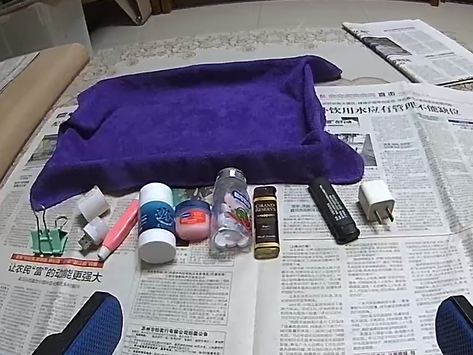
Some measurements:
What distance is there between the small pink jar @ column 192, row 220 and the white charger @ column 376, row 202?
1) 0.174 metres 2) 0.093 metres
1) 0.174 metres
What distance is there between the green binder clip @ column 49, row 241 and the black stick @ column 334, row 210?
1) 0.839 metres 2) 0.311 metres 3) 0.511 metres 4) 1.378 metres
2) 0.311 metres
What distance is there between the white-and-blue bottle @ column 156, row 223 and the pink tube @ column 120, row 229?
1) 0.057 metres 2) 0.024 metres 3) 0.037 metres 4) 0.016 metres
1) 0.057 metres
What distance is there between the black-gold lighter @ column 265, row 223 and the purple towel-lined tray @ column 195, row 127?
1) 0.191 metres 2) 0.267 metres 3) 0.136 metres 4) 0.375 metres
1) 0.191 metres
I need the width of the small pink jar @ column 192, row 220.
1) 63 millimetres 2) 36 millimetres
2) 36 millimetres
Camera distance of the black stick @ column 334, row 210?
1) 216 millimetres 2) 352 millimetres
2) 352 millimetres
